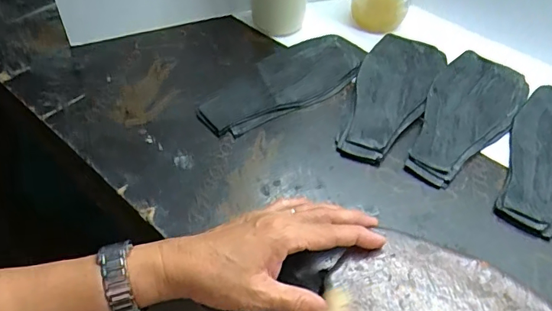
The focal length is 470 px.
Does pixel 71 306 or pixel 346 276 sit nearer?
pixel 71 306

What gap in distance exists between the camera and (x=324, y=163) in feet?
1.458

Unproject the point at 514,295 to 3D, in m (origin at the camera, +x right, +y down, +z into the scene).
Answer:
(0.175, 0.102, 0.346)

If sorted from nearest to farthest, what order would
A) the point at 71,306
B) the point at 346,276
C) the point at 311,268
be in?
1. the point at 71,306
2. the point at 346,276
3. the point at 311,268

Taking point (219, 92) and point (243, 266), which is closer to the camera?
point (243, 266)

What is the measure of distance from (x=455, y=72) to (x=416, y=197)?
0.169 meters

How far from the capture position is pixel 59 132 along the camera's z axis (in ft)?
1.571

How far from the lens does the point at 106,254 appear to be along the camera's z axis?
330 mm

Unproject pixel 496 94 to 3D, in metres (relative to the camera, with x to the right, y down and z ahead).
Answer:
(0.232, -0.064, 0.496)

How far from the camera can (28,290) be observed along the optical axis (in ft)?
1.035

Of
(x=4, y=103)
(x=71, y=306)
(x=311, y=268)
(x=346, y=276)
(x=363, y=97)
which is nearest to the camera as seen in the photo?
(x=71, y=306)

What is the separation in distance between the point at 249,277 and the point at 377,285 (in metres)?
0.098

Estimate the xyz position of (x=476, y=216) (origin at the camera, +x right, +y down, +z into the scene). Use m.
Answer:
(0.175, 0.053, 0.412)

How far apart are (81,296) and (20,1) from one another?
0.534 metres

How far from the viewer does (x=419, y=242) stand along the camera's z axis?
1.224 feet

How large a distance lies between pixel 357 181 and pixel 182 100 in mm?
196

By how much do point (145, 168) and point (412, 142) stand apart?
10.09 inches

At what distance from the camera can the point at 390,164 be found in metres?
0.442

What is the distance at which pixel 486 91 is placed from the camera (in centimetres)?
49.7

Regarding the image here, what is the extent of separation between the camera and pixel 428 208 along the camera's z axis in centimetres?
41.9

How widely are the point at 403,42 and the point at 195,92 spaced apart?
0.242 metres

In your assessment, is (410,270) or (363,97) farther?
(363,97)

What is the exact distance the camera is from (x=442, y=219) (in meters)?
0.412
